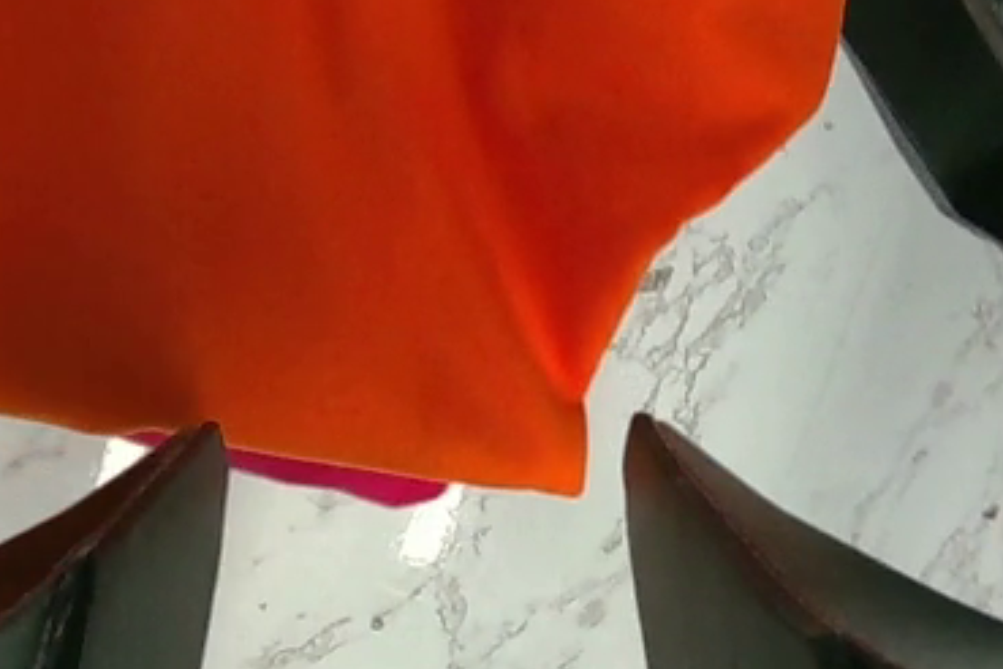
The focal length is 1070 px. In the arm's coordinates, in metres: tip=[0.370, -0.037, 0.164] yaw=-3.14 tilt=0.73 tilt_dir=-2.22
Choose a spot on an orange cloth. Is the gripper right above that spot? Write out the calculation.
Orange cloth: at (256, 44)
Going straight down, the gripper lands at: (295, 343)
Error right in the picture ≈ -0.007 m
Error up in the picture ≈ 0.052 m
Picture right, in the arm's axes = (cos(yaw), sin(yaw)) = (cos(-3.14), sin(-3.14)) = (-1.000, -0.002)
Picture up, in the arm's axes = (-sin(yaw), cos(yaw)) = (0.002, -1.000)
Move = error right × picture right + error up × picture up = -0.007 × (-1.000, -0.002) + 0.052 × (0.002, -1.000) = (0.007, -0.052) m
Target = tip + move = (0.370, -0.037) + (0.007, -0.052) = (0.377, -0.089) m
Distance to move = √(0.007² + (-0.052)²) = 0.052 m
Lined up (within 0.02 m)? 0.052 ≥ 0.02, so no
